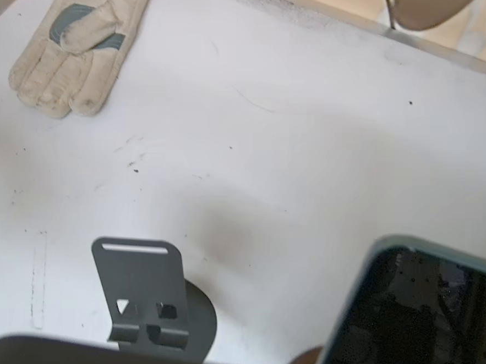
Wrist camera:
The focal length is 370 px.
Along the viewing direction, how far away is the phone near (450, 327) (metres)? From the viewpoint of this photo, the phone near (450, 327) is 0.159 m away.
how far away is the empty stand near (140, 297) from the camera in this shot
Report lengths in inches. The estimated depth of the empty stand near (140, 297) from the camera is 9.8 in.
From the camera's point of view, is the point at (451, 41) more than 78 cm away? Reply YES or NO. NO
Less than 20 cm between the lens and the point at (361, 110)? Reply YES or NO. NO
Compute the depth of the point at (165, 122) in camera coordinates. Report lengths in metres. Measured from the camera, the point at (165, 122) is 0.406 m away.
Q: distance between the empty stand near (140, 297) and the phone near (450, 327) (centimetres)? The phone near (450, 327) lies at a distance from the empty stand near (140, 297) of about 18.0 cm.
